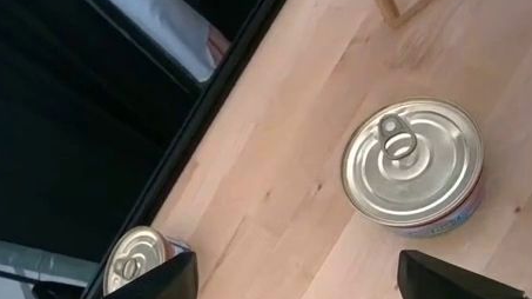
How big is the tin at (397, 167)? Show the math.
Actual size ≈ 8.3 cm
Edges: (342, 167), (482, 167)
Size in the image = 482 − 342 = 140 px
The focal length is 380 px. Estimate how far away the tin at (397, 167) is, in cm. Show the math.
Distance from the camera = focal length × actual size ÷ size in the image = 380 × 8.3 ÷ 140 = 22.5 cm
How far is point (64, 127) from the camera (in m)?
1.137
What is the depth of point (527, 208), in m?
0.229
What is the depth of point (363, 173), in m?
0.251
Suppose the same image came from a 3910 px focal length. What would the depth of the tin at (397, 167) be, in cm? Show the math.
Distance from the camera = focal length × actual size ÷ size in the image = 3910 × 8.3 ÷ 140 = 231.8 cm
